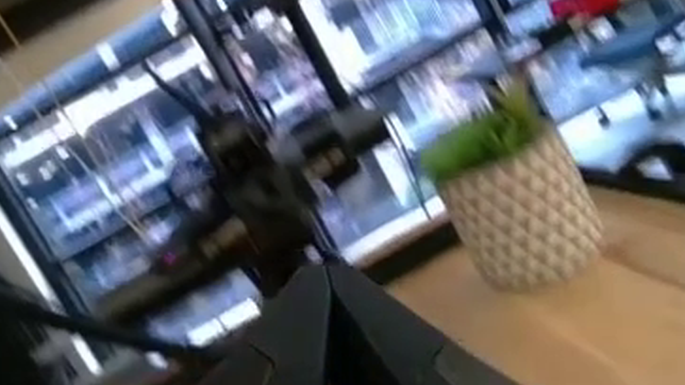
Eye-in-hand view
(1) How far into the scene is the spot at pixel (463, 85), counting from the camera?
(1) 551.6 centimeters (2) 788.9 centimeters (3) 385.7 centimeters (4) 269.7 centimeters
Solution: (3) 385.7 centimeters
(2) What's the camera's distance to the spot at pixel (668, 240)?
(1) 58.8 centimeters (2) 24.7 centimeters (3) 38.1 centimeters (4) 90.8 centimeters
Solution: (1) 58.8 centimeters
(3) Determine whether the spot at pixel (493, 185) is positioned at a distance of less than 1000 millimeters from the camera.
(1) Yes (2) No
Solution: (1) Yes
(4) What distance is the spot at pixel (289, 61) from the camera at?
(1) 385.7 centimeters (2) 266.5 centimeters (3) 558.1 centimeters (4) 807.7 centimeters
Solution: (1) 385.7 centimeters
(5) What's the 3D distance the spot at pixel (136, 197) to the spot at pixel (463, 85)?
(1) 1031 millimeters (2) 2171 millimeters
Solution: (2) 2171 millimeters
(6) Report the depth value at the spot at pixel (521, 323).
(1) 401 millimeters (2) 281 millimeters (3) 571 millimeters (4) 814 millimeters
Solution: (3) 571 millimeters
